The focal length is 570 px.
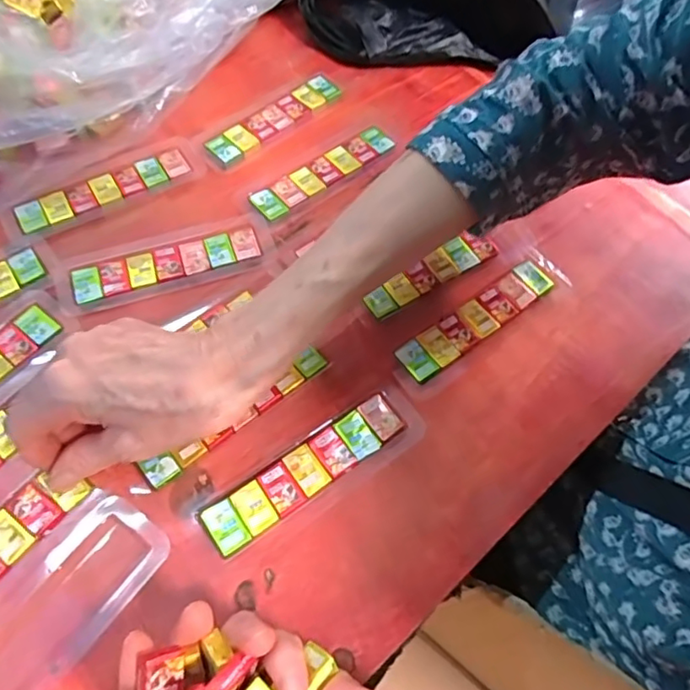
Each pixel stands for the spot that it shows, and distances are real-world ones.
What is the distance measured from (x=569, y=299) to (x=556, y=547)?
0.582ft

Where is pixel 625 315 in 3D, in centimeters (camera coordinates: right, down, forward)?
(18.5, -1.9, 37.3)

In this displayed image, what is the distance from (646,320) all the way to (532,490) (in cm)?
14.6

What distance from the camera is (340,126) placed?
445 millimetres

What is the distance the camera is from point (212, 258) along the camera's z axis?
1.219 ft

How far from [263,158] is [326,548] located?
0.28 meters

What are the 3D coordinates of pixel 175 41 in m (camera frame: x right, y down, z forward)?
(-0.116, -0.208, 0.390)

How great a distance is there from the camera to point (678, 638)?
315 mm

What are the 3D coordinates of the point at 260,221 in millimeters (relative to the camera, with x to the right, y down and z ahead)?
(-59, -85, 392)

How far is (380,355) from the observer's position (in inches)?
13.57

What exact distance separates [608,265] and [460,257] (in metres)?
0.11

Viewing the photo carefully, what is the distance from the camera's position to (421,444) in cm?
32.1

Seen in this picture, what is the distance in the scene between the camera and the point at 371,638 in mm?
278

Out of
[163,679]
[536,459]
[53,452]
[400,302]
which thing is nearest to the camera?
[163,679]

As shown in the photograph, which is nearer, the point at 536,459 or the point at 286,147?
the point at 536,459

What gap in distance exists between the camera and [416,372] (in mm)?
338

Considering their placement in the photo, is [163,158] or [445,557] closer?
[445,557]

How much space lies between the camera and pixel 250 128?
430 millimetres

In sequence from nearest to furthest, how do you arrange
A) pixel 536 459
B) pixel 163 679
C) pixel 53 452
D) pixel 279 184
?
pixel 163 679
pixel 53 452
pixel 536 459
pixel 279 184

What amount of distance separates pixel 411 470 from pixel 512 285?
5.62 inches

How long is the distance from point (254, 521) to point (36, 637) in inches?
4.46

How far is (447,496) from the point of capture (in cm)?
31.3

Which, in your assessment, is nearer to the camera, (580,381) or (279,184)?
(580,381)
